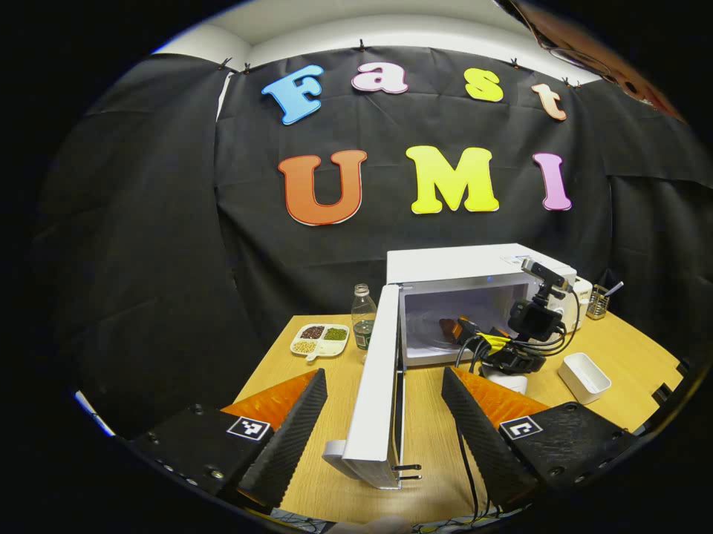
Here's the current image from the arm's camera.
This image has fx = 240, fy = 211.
**Find the distance between pixel (338, 219) and the camera. Answer in centimeters. Tell me briefly.**
Its depth is about 81.1 cm.

**Check whether the camera can see a white microwave.**
yes

**Distance of pixel (352, 282) from camera < 35 cm?**
no

